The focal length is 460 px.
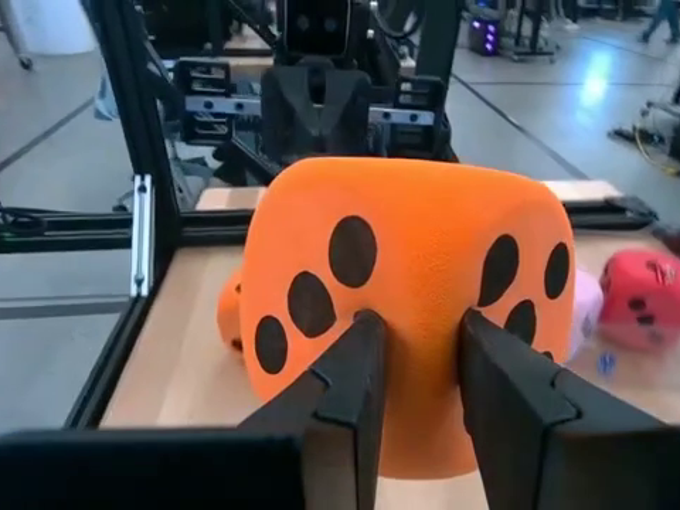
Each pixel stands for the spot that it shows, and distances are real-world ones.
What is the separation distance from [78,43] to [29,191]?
3.19 m

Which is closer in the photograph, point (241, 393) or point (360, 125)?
point (360, 125)

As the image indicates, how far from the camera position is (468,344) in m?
0.09

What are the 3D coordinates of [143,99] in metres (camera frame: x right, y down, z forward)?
(-0.225, -0.180, 0.552)

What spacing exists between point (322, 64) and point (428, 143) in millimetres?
96

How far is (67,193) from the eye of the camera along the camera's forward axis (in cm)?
264.3

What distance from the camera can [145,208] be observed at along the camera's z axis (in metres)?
0.59

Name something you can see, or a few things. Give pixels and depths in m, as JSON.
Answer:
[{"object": "large orange die", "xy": [405, 284], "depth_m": 0.099}]

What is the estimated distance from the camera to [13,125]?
3.52 m

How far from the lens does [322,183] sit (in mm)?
114

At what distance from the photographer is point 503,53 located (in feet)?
18.49

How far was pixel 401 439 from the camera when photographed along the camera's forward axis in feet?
0.34

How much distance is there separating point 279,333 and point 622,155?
3.75 m

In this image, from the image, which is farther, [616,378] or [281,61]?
[616,378]

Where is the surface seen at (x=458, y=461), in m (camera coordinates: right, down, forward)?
(0.027, 0.048, 0.105)

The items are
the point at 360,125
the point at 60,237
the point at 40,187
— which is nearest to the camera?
the point at 360,125

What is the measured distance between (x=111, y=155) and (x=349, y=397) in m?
3.42

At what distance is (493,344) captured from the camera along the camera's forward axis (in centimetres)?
8.3
